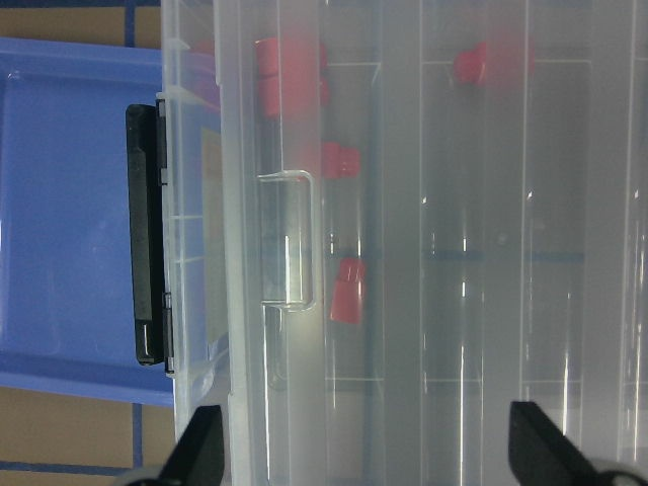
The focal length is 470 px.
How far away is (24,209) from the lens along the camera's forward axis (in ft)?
1.530

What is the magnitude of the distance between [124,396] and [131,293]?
99mm

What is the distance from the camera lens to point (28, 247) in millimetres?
470

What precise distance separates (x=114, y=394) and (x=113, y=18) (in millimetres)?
360

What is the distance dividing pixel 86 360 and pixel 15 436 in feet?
0.389

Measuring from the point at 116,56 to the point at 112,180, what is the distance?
0.116m

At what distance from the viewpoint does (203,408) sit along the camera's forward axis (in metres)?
0.142

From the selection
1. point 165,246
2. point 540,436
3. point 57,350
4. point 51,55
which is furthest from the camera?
point 57,350

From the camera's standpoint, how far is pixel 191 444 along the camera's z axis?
12.1 cm

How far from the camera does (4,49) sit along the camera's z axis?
44.0 centimetres

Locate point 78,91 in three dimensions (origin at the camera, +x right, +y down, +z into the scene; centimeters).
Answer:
(-24.0, -14.8, 45.3)

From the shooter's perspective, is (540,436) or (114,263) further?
(114,263)

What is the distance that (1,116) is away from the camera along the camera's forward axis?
457 mm

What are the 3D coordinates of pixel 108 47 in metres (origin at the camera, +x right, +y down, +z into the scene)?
(-0.204, -0.185, 0.438)

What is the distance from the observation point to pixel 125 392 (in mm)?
453

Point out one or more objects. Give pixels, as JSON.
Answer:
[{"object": "red block", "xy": [349, 290]}]

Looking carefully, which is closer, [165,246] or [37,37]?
[165,246]

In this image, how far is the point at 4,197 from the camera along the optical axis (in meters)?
0.466
